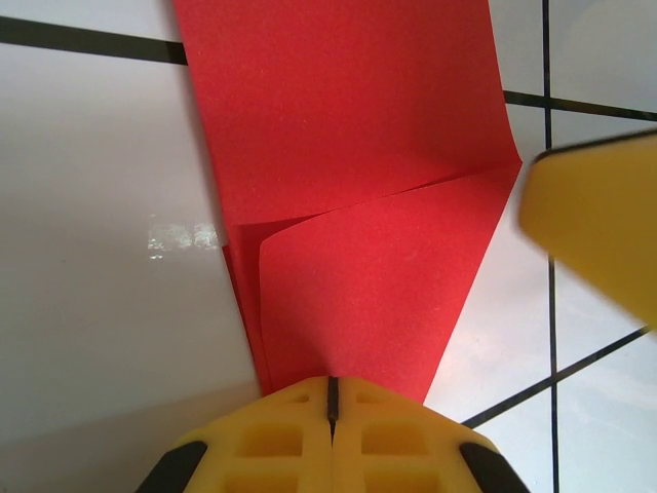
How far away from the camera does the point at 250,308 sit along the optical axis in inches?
3.32

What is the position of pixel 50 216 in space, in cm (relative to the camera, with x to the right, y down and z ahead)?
(-4.5, -0.5, 6.6)

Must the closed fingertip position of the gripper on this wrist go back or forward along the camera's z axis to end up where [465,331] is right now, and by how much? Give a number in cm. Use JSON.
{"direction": "forward", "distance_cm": 2.8}

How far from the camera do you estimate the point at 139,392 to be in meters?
0.074

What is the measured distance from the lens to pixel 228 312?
0.271 ft

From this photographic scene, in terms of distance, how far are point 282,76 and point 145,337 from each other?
0.194ft

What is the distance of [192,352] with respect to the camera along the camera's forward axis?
0.079 meters

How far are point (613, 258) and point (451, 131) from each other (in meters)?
0.061

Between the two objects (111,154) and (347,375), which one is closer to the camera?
(111,154)

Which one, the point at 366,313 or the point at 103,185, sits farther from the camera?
the point at 366,313

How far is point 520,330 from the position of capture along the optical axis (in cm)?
13.8

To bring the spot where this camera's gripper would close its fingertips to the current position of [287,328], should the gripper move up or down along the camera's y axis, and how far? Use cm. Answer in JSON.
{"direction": "up", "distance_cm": 1.7}

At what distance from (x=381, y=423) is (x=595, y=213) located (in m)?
0.050

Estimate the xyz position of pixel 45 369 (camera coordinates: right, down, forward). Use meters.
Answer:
(-0.046, 0.020, 0.066)

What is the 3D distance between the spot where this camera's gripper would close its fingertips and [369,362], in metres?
0.013

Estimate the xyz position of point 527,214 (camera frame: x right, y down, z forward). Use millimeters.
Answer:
(39, -7, 78)

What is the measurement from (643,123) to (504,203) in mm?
112

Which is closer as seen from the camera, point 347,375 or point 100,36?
point 100,36

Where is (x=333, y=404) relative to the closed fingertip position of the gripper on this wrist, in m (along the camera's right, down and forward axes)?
(0.000, -0.005, -0.018)

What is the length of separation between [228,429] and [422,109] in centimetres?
8.9

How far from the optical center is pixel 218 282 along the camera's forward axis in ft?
0.266

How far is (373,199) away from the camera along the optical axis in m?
0.100

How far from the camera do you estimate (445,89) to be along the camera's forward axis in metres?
0.112

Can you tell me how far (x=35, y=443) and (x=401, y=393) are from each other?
3.12 inches

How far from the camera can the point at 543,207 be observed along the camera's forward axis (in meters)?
0.075
